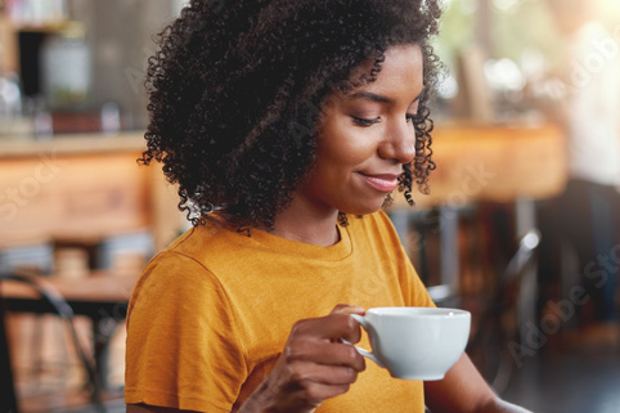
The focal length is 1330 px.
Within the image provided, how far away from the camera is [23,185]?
4894 mm

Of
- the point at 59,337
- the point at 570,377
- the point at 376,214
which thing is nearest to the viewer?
the point at 376,214

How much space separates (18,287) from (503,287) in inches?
58.6

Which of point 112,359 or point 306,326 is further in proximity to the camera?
point 112,359

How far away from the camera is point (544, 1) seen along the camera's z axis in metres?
7.15

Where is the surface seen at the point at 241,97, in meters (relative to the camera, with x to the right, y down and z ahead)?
(-0.07, -0.11, 1.38)

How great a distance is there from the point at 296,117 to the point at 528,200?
5.67 m

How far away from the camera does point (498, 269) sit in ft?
23.3

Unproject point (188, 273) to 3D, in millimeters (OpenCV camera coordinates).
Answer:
(-118, 65, 1289)

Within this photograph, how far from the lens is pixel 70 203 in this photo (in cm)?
505

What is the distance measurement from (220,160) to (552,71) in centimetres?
675

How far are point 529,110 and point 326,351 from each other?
7.25m

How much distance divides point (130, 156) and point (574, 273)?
11.4ft

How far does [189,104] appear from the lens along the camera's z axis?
4.70ft

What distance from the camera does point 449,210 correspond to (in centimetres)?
558

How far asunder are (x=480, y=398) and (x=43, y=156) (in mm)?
3585

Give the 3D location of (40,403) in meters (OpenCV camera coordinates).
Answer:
(-0.98, 0.71, 4.76)

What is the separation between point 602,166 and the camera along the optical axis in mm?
7014

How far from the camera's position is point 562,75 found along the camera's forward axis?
7.13m

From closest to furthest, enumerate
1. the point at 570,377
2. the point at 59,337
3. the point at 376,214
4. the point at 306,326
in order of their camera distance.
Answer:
the point at 306,326
the point at 376,214
the point at 59,337
the point at 570,377

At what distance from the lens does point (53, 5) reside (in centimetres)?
746

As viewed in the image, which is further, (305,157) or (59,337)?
(59,337)
